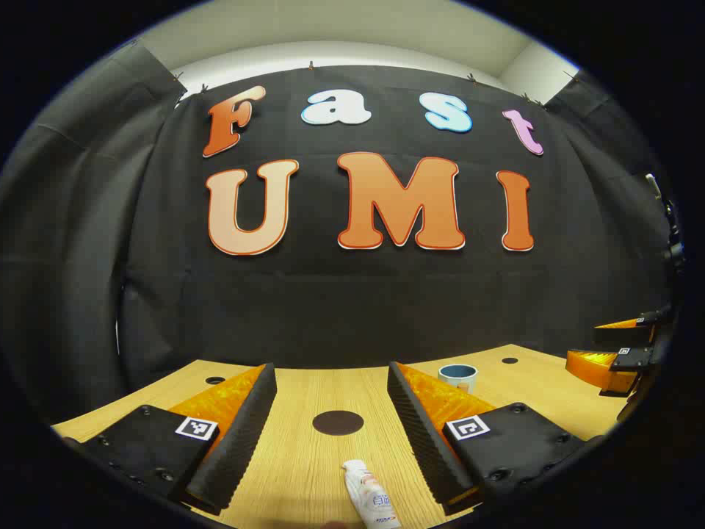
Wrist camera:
- I need the depth offset of the point at (355,242) relative to the dark round coaster at (338,422), please.
Options: 17.7 centimetres | 71.9 centimetres | 8.8 centimetres | 35.7 centimetres
- 35.7 centimetres
- I need the depth offset of the point at (296,191) relative to the point at (211,411), please.
Options: 61.2 centimetres | 37.1 centimetres
- 61.2 centimetres
- I need the depth offset of the point at (211,275) relative to the point at (424,417), please.
Options: 39.7 centimetres | 58.8 centimetres
- 58.8 centimetres
- How long would a straight line from the dark round coaster at (338,422) to the point at (174,180) be?
Options: 99.8 centimetres | 48.1 centimetres
- 99.8 centimetres
- Please tell me the depth of the point at (174,180) as seen from the camera.
Options: 64.5 centimetres | 153.6 centimetres | 99.5 centimetres
- 64.5 centimetres
- depth from camera for the point at (225,296)
Options: 35.1 centimetres | 66.5 centimetres
- 66.5 centimetres
